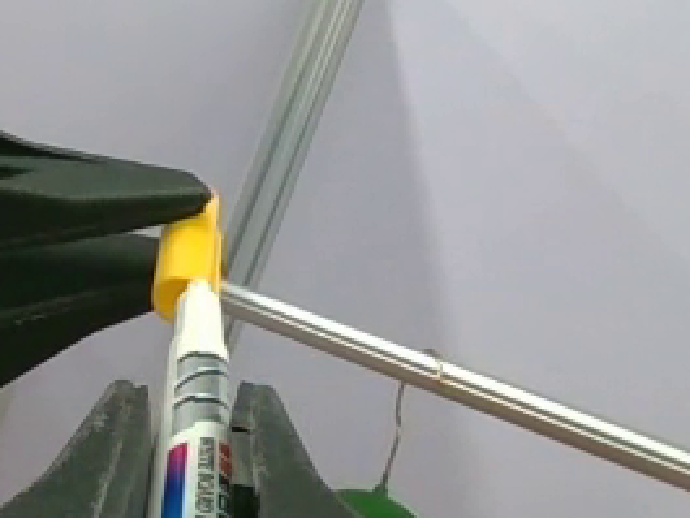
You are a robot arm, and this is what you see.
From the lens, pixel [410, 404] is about 34.3 inches away.
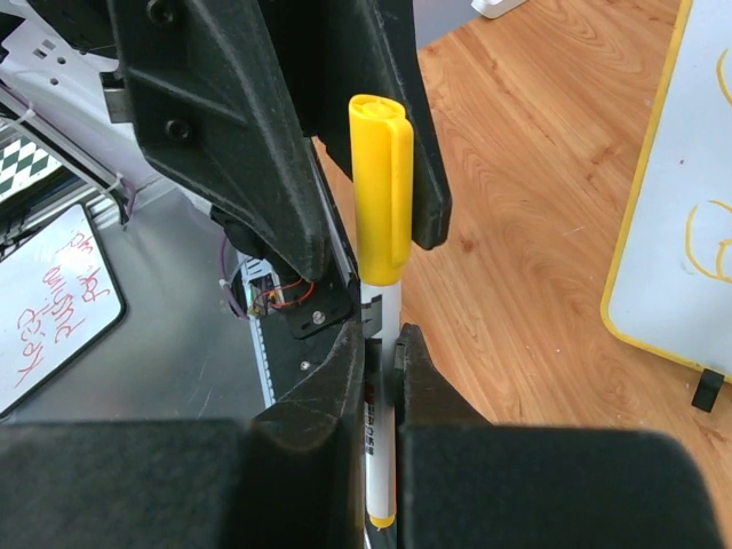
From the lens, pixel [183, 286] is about 25.2 inches away.
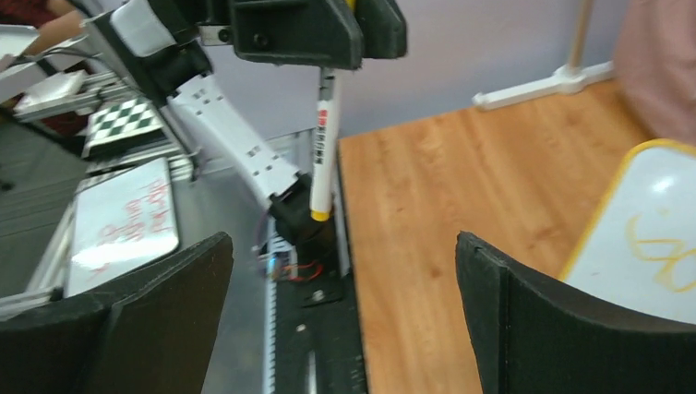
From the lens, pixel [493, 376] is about 4.3 inches away.
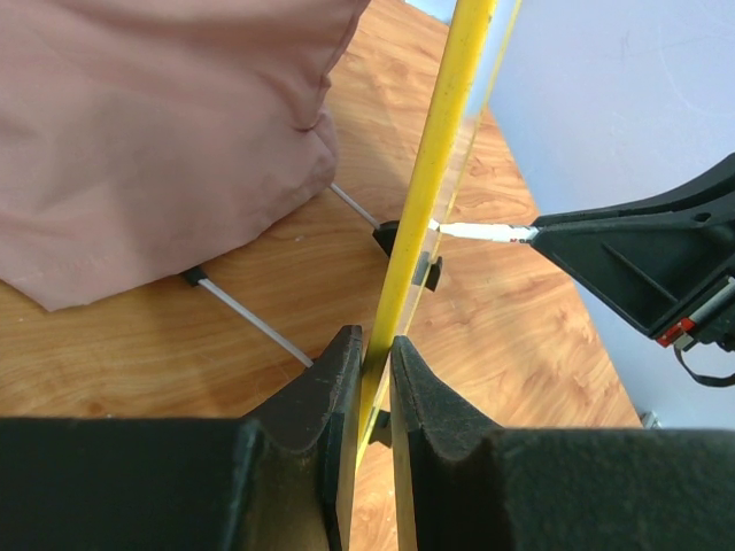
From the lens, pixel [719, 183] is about 10.1 inches away.
